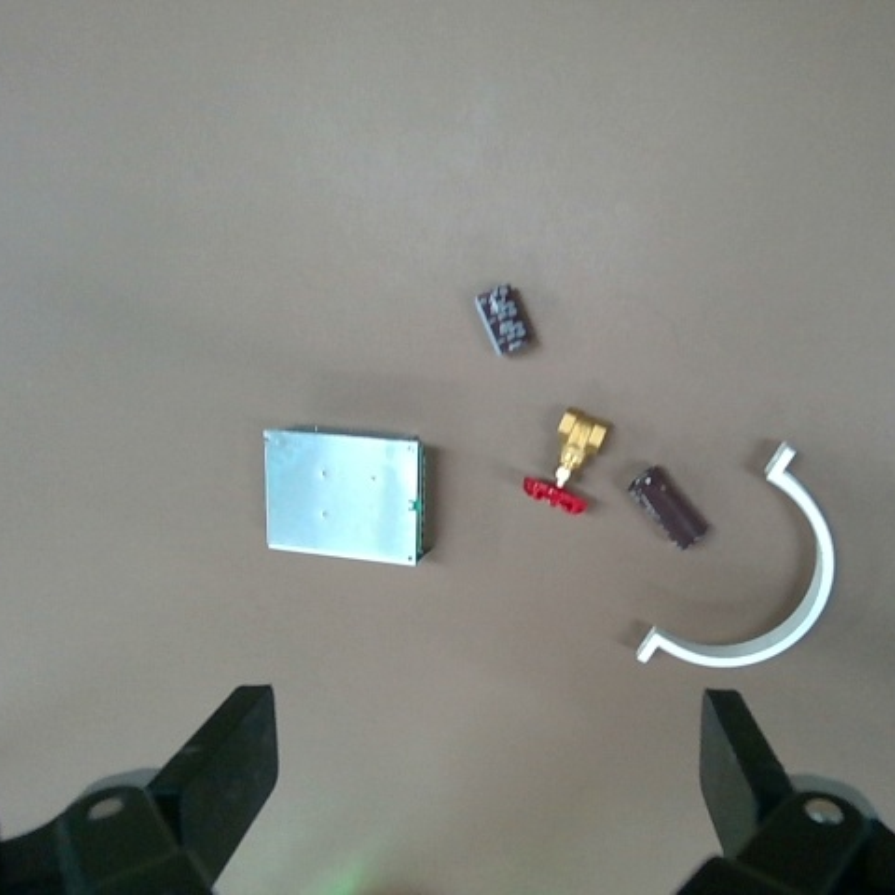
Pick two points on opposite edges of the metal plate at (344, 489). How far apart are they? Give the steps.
Actual size ≈ 9.9 cm
Edge pixels: (342, 556), (345, 433)
Apparent size = √((345 − 342)² + (556 − 433)²) = 123 px
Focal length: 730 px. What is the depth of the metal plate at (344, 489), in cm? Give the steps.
Distance = focal length × actual size / apparent size = 730 × 9.9 / 123 = 58.8 cm
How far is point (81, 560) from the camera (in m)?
0.670
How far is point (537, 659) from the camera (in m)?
0.604
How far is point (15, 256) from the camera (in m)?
0.626
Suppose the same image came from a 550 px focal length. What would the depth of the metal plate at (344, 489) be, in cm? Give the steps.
Distance = focal length × actual size / apparent size = 550 × 9.9 / 123 = 44.3 cm
